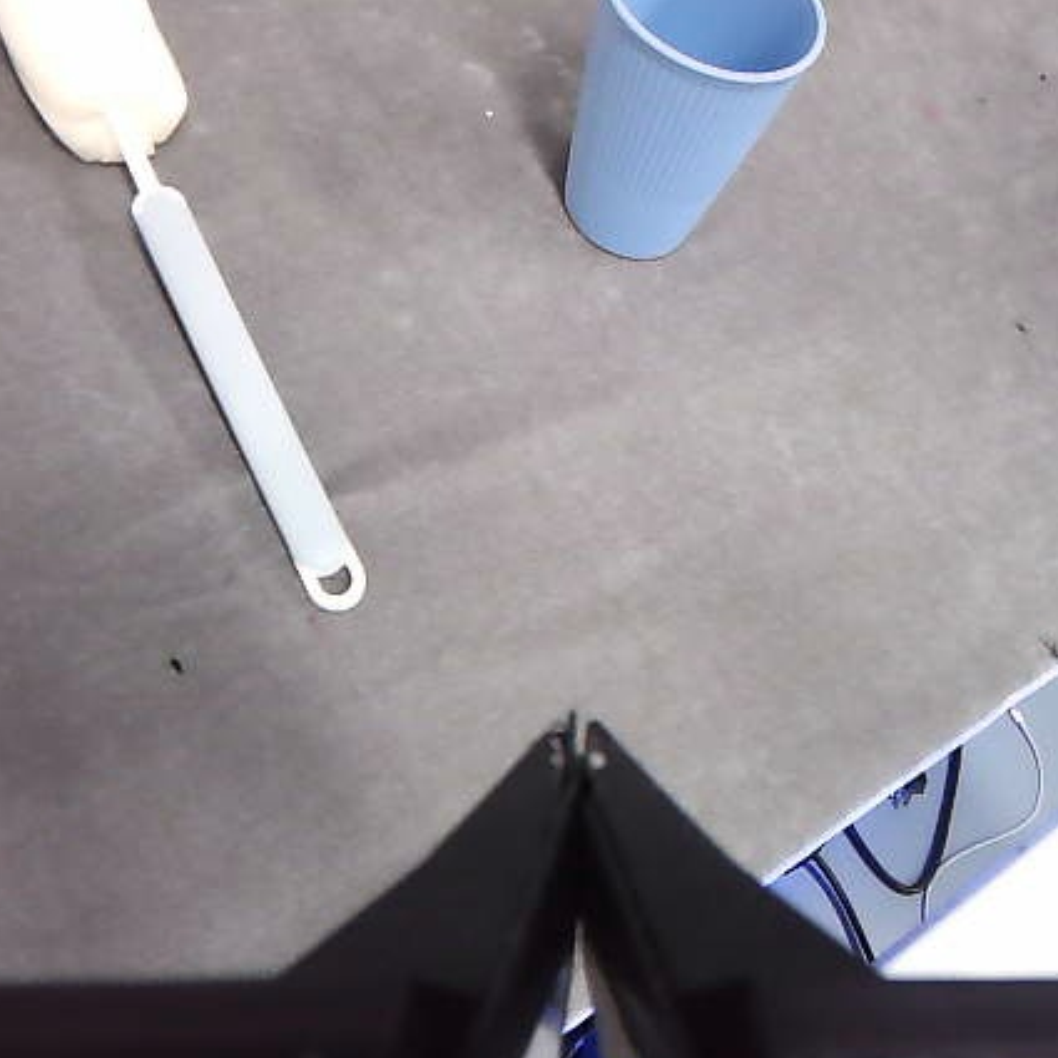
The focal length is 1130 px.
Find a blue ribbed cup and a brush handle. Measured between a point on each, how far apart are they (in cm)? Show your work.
Blue ribbed cup: at (710, 26), depth: about 43.1 cm
Brush handle: at (217, 332), depth: about 38.3 cm
Gap in the image plane: about 21.3 cm
Depth gap = 43.1 - 38.3 = 4.8 cm
Straight-line distance = sqrt(gap in the image plane^2 + depth gap^2) = sqrt(21.3^2 + 4.8^2) = 21.8 cm
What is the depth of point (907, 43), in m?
0.593
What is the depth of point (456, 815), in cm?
35.1
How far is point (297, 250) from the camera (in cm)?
43.5
